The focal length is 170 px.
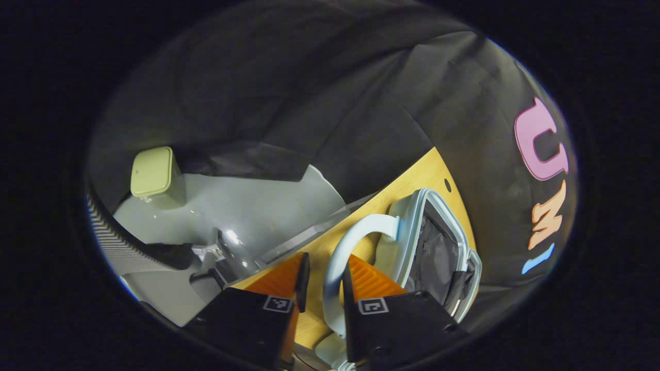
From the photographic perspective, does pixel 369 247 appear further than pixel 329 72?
No

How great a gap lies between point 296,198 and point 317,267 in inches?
30.46

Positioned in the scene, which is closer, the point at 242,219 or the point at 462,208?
the point at 462,208

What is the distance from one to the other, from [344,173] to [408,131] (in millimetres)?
447

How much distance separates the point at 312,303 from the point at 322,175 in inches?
36.56

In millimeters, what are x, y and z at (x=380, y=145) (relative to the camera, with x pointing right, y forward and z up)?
(226, 684, 221)

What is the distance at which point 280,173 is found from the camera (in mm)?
774

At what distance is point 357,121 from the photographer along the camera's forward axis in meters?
0.651

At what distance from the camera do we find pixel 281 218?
32.32 inches

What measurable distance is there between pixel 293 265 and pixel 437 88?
694mm

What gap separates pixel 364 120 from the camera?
0.635m

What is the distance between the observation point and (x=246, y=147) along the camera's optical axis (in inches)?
21.91

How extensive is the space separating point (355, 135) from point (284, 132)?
32.5 cm

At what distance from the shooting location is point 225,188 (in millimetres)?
705

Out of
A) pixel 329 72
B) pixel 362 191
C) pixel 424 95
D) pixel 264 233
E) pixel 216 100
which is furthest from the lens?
pixel 362 191

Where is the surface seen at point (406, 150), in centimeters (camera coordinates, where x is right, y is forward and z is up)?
(32.2, 62.8, 18.5)

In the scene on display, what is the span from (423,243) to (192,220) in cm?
86.3

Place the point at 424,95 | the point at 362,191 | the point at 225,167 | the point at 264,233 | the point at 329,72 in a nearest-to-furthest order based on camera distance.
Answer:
the point at 329,72 < the point at 424,95 < the point at 225,167 < the point at 264,233 < the point at 362,191

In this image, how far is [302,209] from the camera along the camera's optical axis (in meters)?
0.901

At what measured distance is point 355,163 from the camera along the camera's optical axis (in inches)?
32.55

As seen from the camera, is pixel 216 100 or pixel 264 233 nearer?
pixel 216 100

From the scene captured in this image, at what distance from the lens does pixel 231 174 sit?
2.176ft

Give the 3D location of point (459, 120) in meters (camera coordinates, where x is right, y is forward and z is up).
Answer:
(0.472, 0.408, 0.285)
